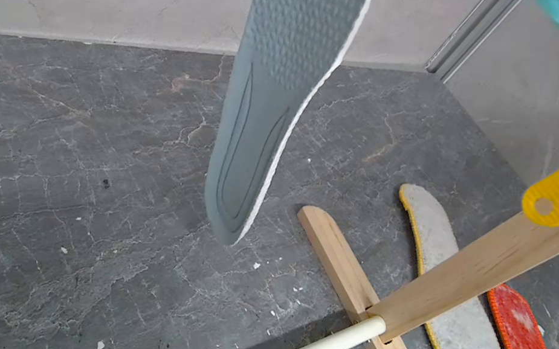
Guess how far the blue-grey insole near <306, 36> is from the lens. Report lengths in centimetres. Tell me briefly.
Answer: Roughly 21 cm from the viewpoint.
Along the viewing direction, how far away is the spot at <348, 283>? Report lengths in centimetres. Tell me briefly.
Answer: Close to 36 cm.
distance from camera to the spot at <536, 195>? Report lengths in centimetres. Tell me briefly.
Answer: It's 13 cm away.
